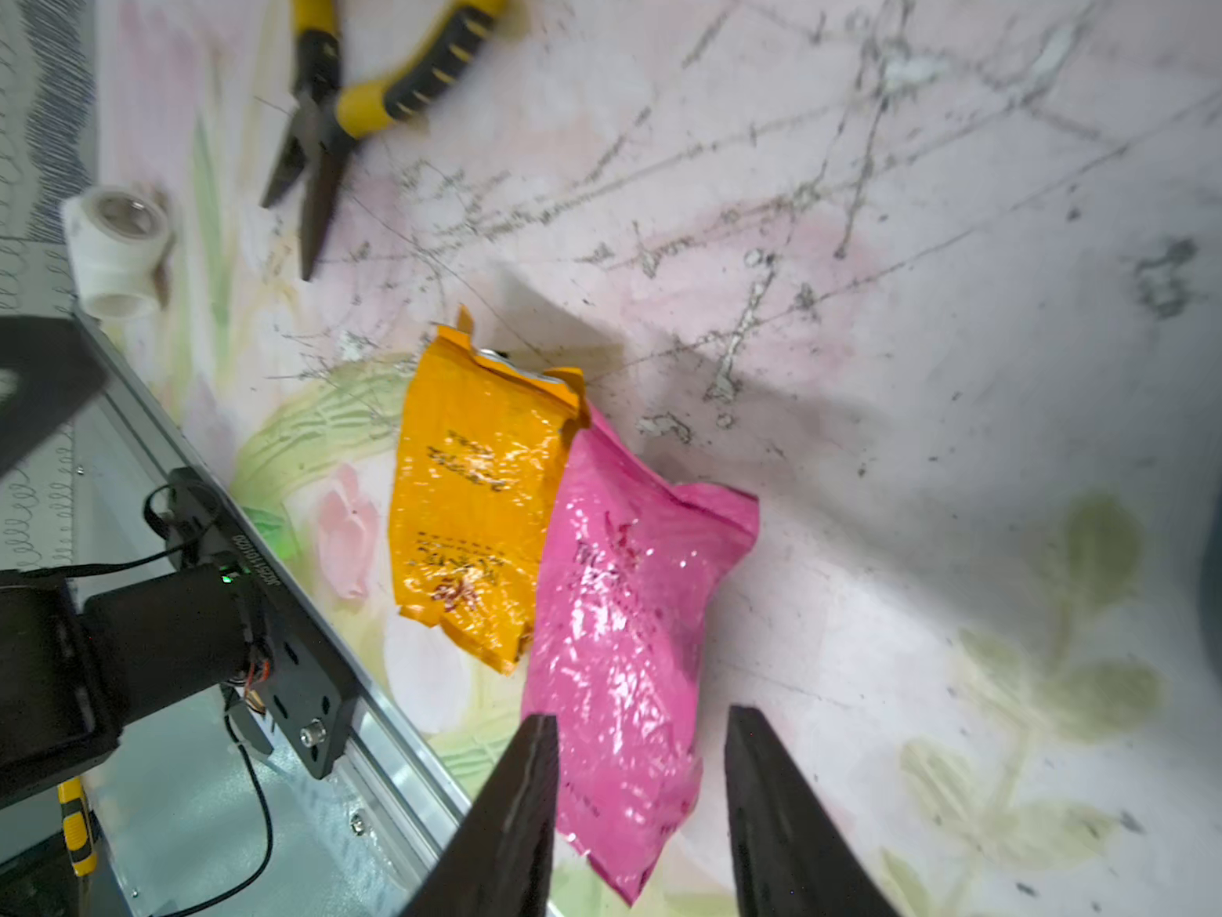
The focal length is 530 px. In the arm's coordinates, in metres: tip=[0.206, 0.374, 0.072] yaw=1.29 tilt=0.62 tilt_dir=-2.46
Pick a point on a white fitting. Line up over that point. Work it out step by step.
White fitting: pixel (116, 248)
Where the gripper would land: (692, 677)
Error right in the picture ≈ -0.356 m
Error up in the picture ≈ 0.123 m
Picture right, in the arm's axes = (cos(yaw), sin(yaw)) = (cos(1.29), sin(1.29)) = (0.277, 0.961)
Picture up, in the arm's axes = (-sin(yaw), cos(yaw)) = (-0.961, 0.277)
Move = error right × picture right + error up × picture up = -0.356 × (0.277, 0.961) + 0.123 × (-0.961, 0.277) = (-0.217, -0.308) m
Target = tip + move = (0.206, 0.374) + (-0.217, -0.308) = (-0.011, 0.066) m
Length of the move = √((-0.217)² + (-0.308)²) = 0.377 m
Lined up before the move (within 0.02 m)? 0.377 ≥ 0.02, so no
